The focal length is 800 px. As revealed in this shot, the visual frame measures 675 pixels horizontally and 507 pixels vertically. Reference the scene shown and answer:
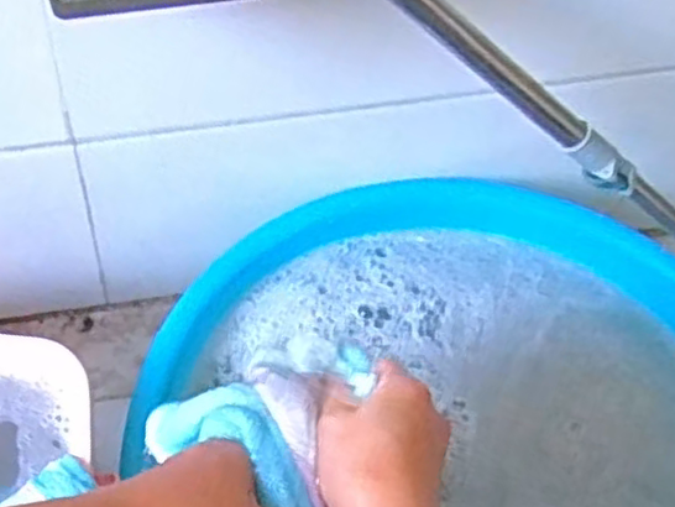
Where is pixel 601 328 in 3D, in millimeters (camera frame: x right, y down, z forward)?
(254, 77, 834)

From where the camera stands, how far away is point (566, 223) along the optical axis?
0.903m

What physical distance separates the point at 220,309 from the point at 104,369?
0.194m

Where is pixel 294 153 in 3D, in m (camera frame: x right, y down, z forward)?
(-0.044, -0.094, 0.788)

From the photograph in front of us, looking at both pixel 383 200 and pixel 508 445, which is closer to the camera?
pixel 508 445

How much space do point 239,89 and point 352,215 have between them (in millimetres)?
211

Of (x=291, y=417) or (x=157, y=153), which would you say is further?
(x=157, y=153)

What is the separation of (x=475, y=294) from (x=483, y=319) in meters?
0.027

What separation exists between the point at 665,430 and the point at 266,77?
49.3 cm

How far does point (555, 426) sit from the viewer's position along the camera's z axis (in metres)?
0.780

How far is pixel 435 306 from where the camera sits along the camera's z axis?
0.819 meters

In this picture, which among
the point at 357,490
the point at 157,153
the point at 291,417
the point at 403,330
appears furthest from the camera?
the point at 403,330

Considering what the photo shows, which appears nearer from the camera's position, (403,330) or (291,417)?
(291,417)

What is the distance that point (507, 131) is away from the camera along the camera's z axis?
0.847 metres

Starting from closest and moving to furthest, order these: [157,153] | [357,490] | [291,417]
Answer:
1. [357,490]
2. [291,417]
3. [157,153]

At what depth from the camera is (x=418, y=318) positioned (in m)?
0.809

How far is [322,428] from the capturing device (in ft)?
1.351

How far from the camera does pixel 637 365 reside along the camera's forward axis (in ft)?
2.697

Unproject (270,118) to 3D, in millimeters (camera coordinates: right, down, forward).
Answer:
(-62, -117, 719)

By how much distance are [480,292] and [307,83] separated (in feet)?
0.931

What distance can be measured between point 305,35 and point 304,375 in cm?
31.4

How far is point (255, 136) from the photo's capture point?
0.741 meters

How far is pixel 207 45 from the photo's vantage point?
644 mm
